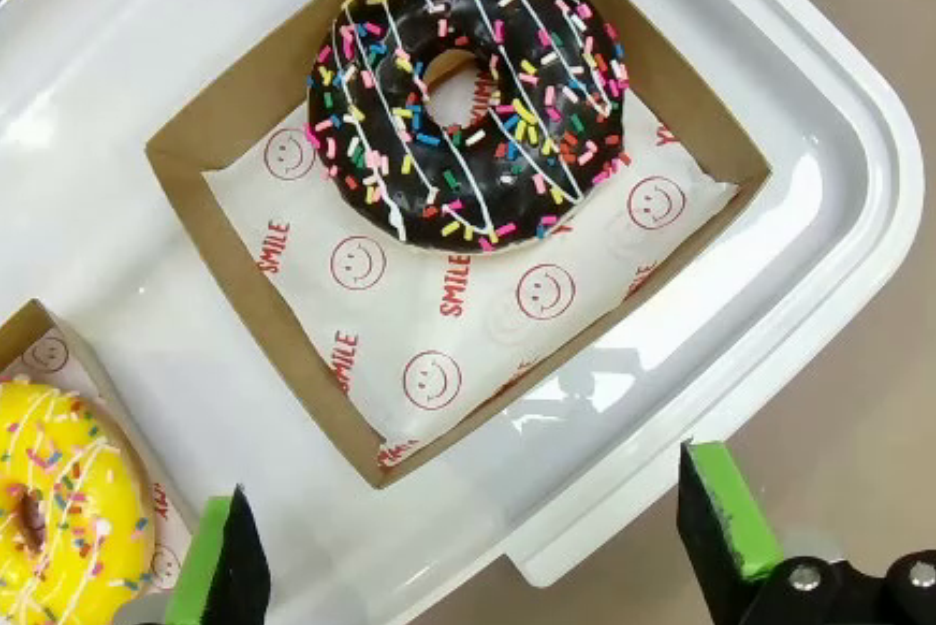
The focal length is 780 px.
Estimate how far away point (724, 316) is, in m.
0.220
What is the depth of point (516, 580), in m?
0.234
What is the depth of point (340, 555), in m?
0.232
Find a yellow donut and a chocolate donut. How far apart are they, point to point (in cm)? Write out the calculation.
Yellow donut: pixel (22, 441), depth ≈ 22.4 cm
Chocolate donut: pixel (486, 183), depth ≈ 21.1 cm
Gap in the image plane ≈ 17.0 cm
Depth gap = 22.4 − 21.1 = 1.3 cm
Straight-line distance = √(gap in the image plane² + depth gap²) = √(17.0² + 1.3²) = 17.0 cm
